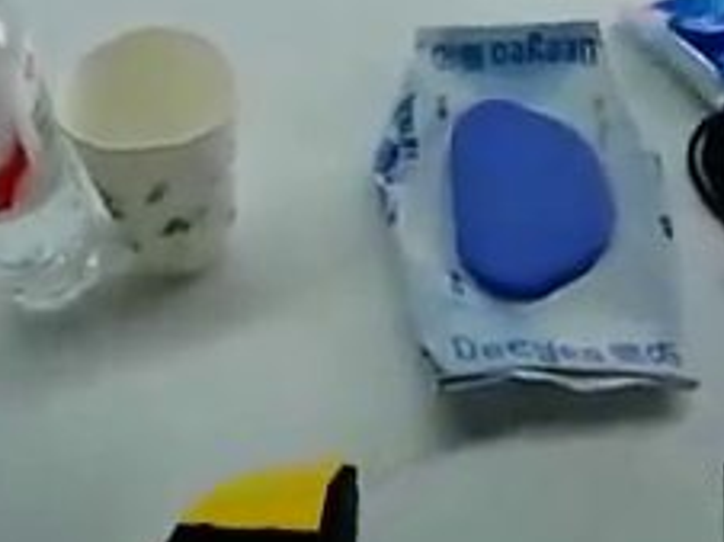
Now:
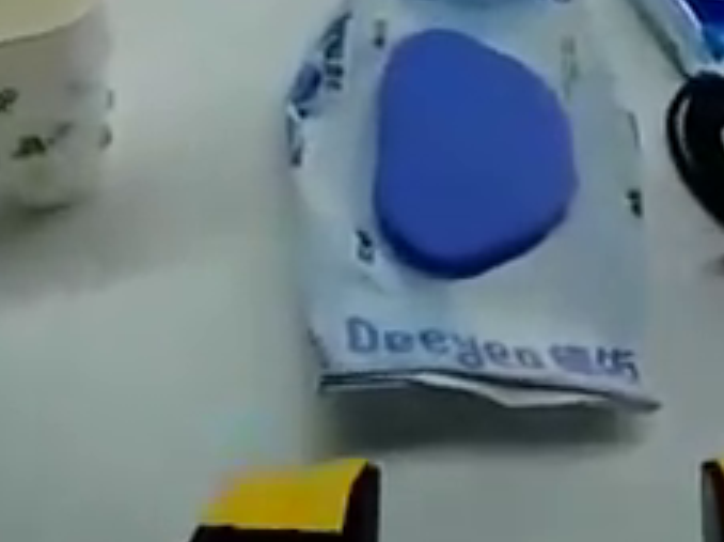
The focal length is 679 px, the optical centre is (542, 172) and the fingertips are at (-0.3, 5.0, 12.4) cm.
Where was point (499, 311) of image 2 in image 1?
[566, 321]
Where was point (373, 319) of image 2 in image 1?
[470, 335]
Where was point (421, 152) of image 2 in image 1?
[490, 203]
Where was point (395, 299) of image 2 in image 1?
[485, 319]
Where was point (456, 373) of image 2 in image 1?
[540, 369]
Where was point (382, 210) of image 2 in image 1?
[465, 252]
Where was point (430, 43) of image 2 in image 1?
[486, 112]
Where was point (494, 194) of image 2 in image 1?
[552, 231]
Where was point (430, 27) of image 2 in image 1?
[484, 98]
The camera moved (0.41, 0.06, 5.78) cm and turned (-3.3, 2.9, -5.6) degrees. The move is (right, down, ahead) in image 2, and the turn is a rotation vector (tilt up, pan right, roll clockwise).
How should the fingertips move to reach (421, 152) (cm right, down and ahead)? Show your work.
In image 1: (490, 203)
Lens distortion: small
With the camera's turn undone = (490, 203) rotated by (3.3, -2.9, 5.6) degrees = (454, 157)
Disparity in x = 454 - 421 = 33 px
Pixels from centre = 454 - 542 = -88 px
Depth = (focal length · move right - pixels from centre · move ahead) / disparity = (679 · 0.41 - (-88) · 5.78) / 33 = (278.39 - (-508.64)) / 33 = 787.03 / 33 = 23.8 cm
Right of the camera = (x - centre x) · depth / focal length = (421 - 542) · 23.8 / 679 = -4.2 cm
Down from the camera = (y - centre y) · depth / focal length = (152 - 172) · 23.8 / 679 = -0.7 cm
From the fingertips = (right, down, depth) - fingertips = (-4.2, -0.7, 23.8) - (-0.3, 5.0, 12.4) = (-3.9, -5.7, 11.4) cm
Would the fingertips close on that exact spot? no
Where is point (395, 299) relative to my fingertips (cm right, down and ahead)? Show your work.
In image 1: (485, 319)
Lens distortion: small
With the camera's turn undone = (485, 319) rotated by (3.3, -2.9, 5.6) degrees = (439, 271)
Disparity in x = 439 - 395 = 44 px
Pixels from centre = 439 - 542 = -103 px
Depth = (focal length · move right - pixels from centre · move ahead) / disparity = (679 · 0.41 - (-103) · 5.78) / 44 = (278.39 - (-595.34)) / 44 = 873.73 / 44 = 19.9 cm
Right of the camera = (x - centre x) · depth / focal length = (395 - 542) · 19.9 / 679 = -4.3 cm
Down from the camera = (y - centre y) · depth / focal length = (299 - 172) · 19.9 / 679 = 3.7 cm
From the fingertips = (right, down, depth) - fingertips = (-4.3, 3.7, 19.9) - (-0.3, 5.0, 12.4) = (-4.0, -1.3, 7.5) cm
Would the fingertips close on that exact spot? no
